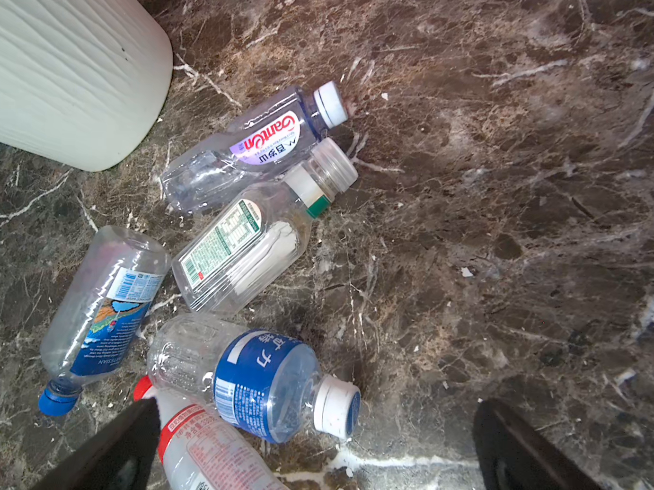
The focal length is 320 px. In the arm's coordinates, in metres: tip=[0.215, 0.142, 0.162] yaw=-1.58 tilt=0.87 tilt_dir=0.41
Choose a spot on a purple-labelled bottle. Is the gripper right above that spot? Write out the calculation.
Purple-labelled bottle: at (258, 147)
Spot straight below the gripper: (405, 373)
Gap right in the image ≈ -0.095 m
Gap up in the image ≈ 0.164 m
Image right, in the arm's axes = (cos(yaw), sin(yaw)) = (cos(-1.58), sin(-1.58)) = (-0.009, -1.000)
Image up, in the arm's axes = (-sin(yaw), cos(yaw)) = (1.000, -0.009)
Move = gap right * image right + gap up * image up = -0.095 * (-0.009, -1.000) + 0.164 * (1.000, -0.009) = (0.165, 0.094) m
Goal = tip + move = (0.215, 0.142) + (0.165, 0.094) = (0.380, 0.236) m
Length of the move = sqrt(0.165^2 + 0.094^2) = 0.190 m
Lined up (within 0.02 m)? 0.190 >= 0.02, so no
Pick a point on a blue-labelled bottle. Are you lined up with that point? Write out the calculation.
Blue-labelled bottle: at (258, 384)
Spot straight below the gripper: (405, 373)
Gap right in the image ≈ -0.080 m
Gap up in the image ≈ -0.004 m
Image right, in the arm's axes = (cos(yaw), sin(yaw)) = (cos(-1.58), sin(-1.58)) = (-0.009, -1.000)
Image up, in the arm's axes = (-sin(yaw), cos(yaw)) = (1.000, -0.009)
Move = gap right * image right + gap up * image up = -0.080 * (-0.009, -1.000) + (-0.004) * (1.000, -0.009) = (-0.003, 0.080) m
Goal = tip + move = (0.215, 0.142) + (-0.003, 0.080) = (0.212, 0.222) m
Length of the move = sqrt((-0.003)^2 + 0.080^2) = 0.080 m
Lined up (within 0.02 m)? 0.080 >= 0.02, so no
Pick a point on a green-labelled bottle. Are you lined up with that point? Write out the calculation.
Green-labelled bottle: at (243, 251)
Spot straight below the gripper: (405, 373)
Gap right in the image ≈ -0.099 m
Gap up in the image ≈ 0.080 m
Image right, in the arm's axes = (cos(yaw), sin(yaw)) = (cos(-1.58), sin(-1.58)) = (-0.009, -1.000)
Image up, in the arm's axes = (-sin(yaw), cos(yaw)) = (1.000, -0.009)
Move = gap right * image right + gap up * image up = -0.099 * (-0.009, -1.000) + 0.080 * (1.000, -0.009) = (0.081, 0.098) m
Goal = tip + move = (0.215, 0.142) + (0.081, 0.098) = (0.296, 0.240) m
Length of the move = sqrt(0.081^2 + 0.098^2) = 0.127 m
Lined up (within 0.02 m)? 0.127 >= 0.02, so no
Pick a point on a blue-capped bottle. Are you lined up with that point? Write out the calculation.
Blue-capped bottle: at (100, 304)
Spot straight below the gripper: (405, 373)
Gap right in the image ≈ -0.253 m
Gap up in the image ≈ 0.052 m
Image right, in the arm's axes = (cos(yaw), sin(yaw)) = (cos(-1.58), sin(-1.58)) = (-0.009, -1.000)
Image up, in the arm's axes = (-sin(yaw), cos(yaw)) = (1.000, -0.009)
Move = gap right * image right + gap up * image up = -0.253 * (-0.009, -1.000) + 0.052 * (1.000, -0.009) = (0.054, 0.253) m
Goal = tip + move = (0.215, 0.142) + (0.054, 0.253) = (0.269, 0.395) m
Length of the move = sqrt(0.054^2 + 0.253^2) = 0.259 m
Lined up (within 0.02 m)? 0.259 >= 0.02, so no
